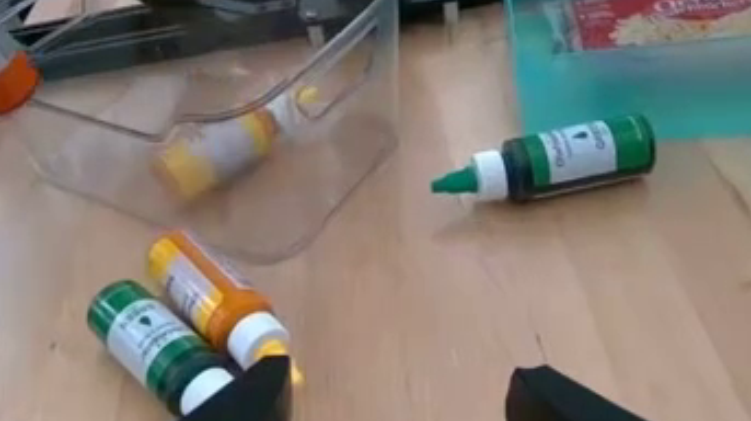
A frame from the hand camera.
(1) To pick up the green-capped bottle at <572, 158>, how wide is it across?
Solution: 0.032 metres
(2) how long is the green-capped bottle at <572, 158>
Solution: 0.120 metres
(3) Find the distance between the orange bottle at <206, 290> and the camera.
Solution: 0.349 metres
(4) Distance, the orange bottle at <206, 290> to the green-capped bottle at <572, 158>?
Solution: 0.203 metres
